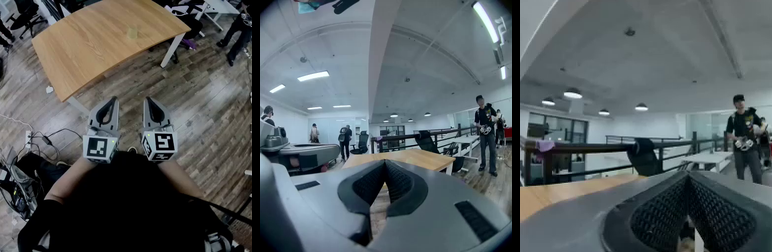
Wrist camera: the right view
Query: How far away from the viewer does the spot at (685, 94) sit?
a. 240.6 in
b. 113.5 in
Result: a
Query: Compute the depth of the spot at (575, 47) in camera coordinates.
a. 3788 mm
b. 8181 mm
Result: a
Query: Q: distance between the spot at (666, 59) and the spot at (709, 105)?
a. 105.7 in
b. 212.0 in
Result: a
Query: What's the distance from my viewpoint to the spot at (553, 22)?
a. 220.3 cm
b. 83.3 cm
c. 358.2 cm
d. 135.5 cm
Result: d
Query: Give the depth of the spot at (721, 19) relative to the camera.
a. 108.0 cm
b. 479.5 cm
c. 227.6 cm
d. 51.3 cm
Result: c
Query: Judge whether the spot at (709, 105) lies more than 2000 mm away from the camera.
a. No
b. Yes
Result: b
